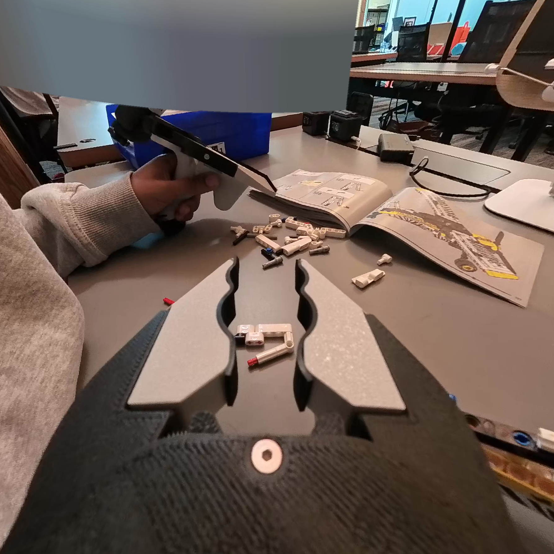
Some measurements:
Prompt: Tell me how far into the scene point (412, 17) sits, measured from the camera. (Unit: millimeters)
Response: around 4922 millimeters

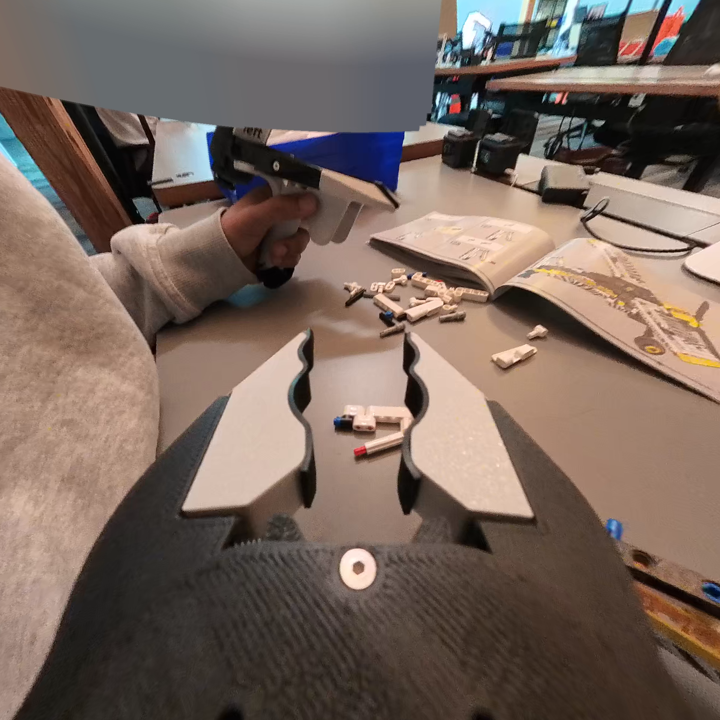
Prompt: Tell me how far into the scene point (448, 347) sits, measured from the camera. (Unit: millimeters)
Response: around 257 millimeters

